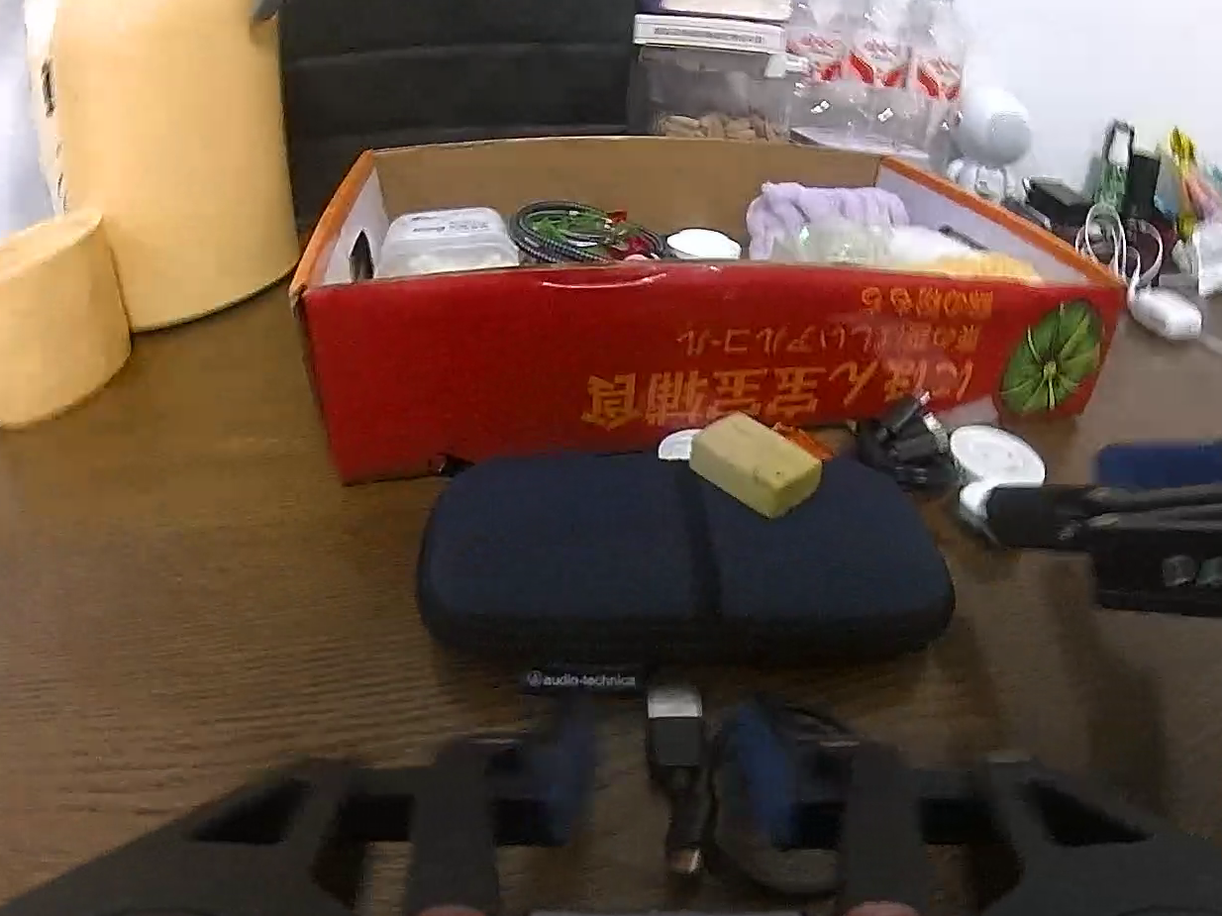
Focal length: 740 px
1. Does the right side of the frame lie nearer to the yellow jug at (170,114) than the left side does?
no
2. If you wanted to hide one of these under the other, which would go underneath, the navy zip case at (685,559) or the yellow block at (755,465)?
the yellow block
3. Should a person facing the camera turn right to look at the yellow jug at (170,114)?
yes
